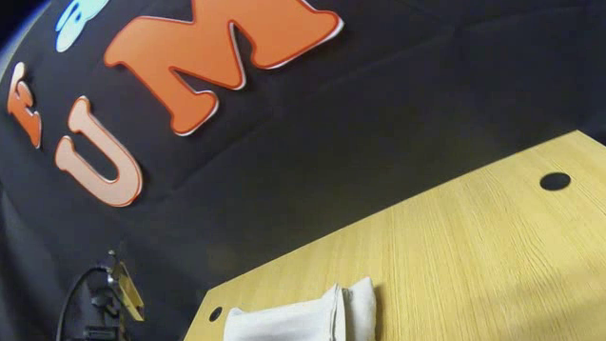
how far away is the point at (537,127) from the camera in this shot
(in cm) 45.2 cm
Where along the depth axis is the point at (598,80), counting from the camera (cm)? 35.3 cm
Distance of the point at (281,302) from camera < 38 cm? no
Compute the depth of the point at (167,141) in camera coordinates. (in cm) 57.5 cm
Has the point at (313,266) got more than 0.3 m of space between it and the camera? yes
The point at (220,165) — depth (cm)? 59.9 cm
